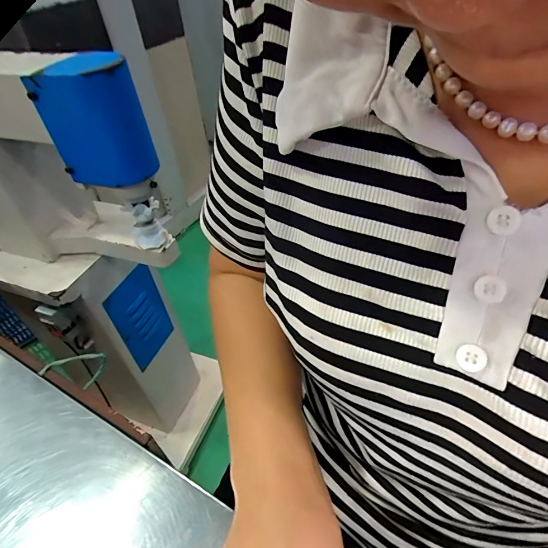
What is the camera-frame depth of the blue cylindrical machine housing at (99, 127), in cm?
49.9
